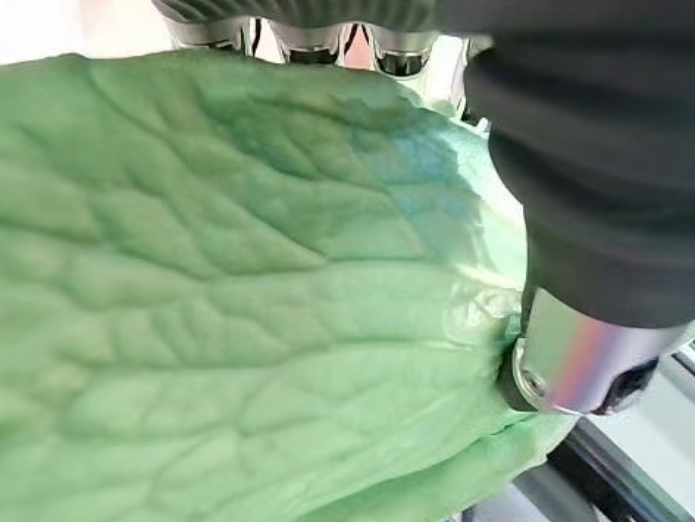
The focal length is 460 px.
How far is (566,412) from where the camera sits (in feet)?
0.335

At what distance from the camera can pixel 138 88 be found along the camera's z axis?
8.4 cm

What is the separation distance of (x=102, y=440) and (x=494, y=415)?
88 millimetres

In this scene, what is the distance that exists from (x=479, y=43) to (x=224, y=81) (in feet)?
0.168

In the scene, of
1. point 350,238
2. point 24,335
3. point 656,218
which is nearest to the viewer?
point 656,218

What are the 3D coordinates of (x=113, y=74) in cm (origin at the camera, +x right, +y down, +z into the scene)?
(-4.1, -3.3, 8.3)

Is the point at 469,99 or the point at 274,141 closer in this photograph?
the point at 469,99

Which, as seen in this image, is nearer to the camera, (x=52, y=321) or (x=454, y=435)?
(x=52, y=321)

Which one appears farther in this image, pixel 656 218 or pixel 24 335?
pixel 24 335

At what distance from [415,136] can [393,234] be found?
0.024 meters

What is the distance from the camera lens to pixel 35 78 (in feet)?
0.254

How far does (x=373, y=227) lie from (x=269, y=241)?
0.075 ft

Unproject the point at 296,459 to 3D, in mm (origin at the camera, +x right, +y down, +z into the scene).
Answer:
(-11, 41, 96)

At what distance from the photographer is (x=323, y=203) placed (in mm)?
96

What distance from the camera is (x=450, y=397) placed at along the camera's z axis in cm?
10.7

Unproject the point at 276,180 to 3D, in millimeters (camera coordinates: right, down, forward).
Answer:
(-14, -16, 93)

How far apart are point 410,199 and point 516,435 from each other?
2.78 inches

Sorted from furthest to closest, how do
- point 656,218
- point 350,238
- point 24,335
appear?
point 350,238
point 24,335
point 656,218

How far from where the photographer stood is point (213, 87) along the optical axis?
9.0cm

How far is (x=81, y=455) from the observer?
0.081 meters

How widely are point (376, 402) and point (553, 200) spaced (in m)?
0.058

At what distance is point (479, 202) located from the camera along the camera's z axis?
4.20 inches

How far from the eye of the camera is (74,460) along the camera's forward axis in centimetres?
8.0
